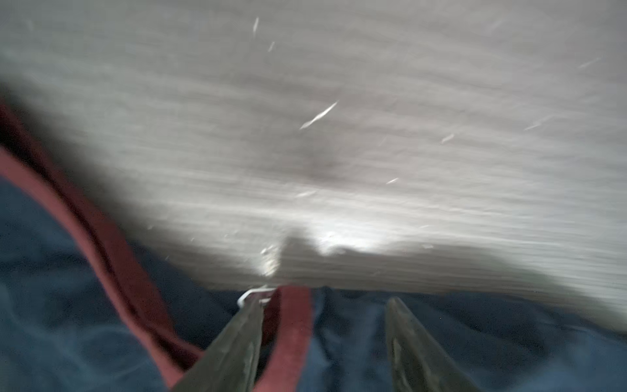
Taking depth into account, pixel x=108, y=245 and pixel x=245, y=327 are 11 centimetres apart.
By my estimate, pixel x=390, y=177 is 14 centimetres from the camera.
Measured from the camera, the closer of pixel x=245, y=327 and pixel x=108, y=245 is pixel x=245, y=327.
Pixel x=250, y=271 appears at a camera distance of 15 centimetres.
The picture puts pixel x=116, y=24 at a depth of 12 centimetres.
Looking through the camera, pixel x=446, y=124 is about 14 centimetres away.
